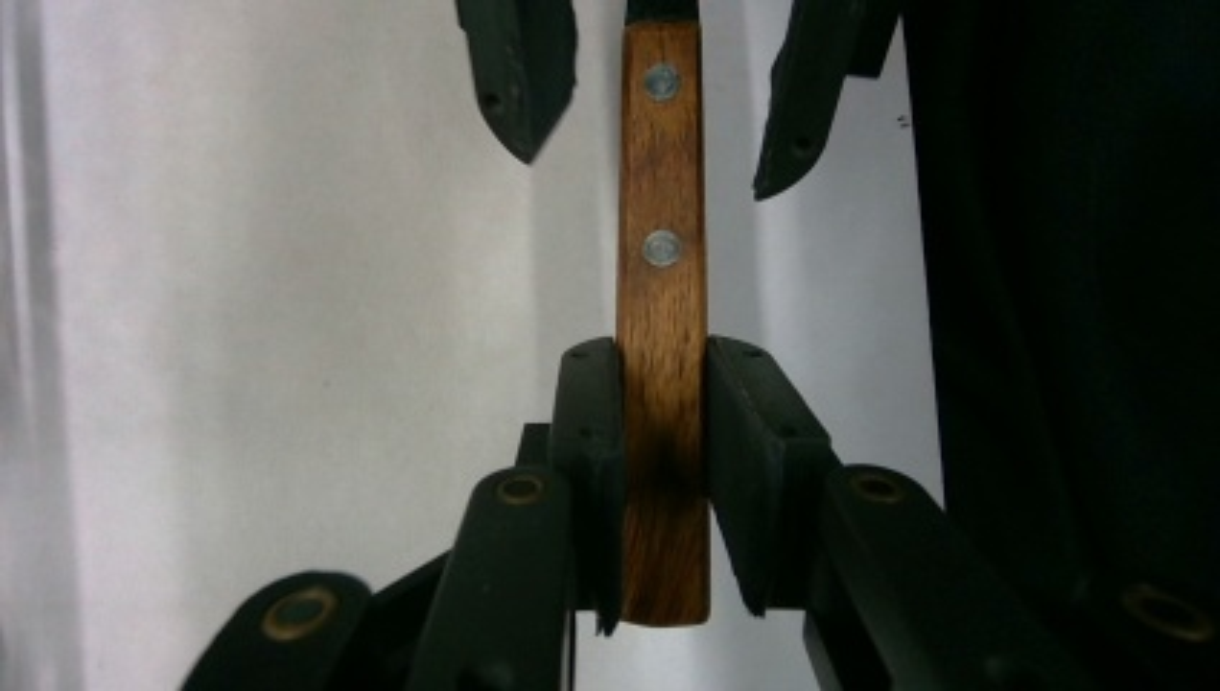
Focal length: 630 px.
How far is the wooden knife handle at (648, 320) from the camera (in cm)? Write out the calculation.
True span ≈ 1.2 cm
Edge pixels: (617, 321), (706, 320)
Apparent span = √((706 - 617)² + (321 - 320)²) = 89 px
Depth = focal length × true span / apparent span = 630 × 1.2 / 89 = 8.5 cm
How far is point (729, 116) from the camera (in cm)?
14.5
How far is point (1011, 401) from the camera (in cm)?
18.2
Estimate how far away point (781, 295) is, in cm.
14.3
